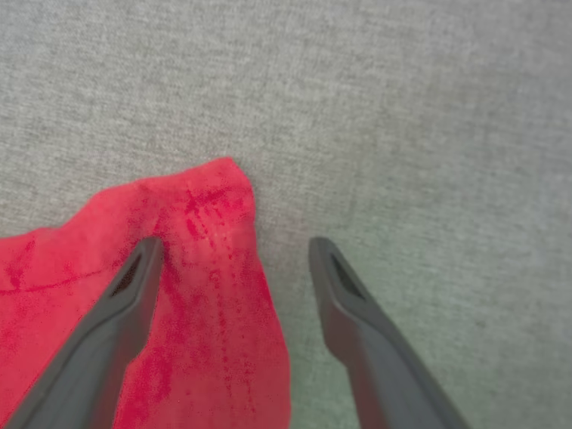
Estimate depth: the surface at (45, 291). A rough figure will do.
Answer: 11 cm
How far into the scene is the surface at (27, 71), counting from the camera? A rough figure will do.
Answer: 11 cm
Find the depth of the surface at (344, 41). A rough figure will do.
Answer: 12 cm
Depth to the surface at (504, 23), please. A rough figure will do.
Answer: 13 cm
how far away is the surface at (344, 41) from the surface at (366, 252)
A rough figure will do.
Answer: 7 cm
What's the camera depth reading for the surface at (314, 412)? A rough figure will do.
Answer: 11 cm
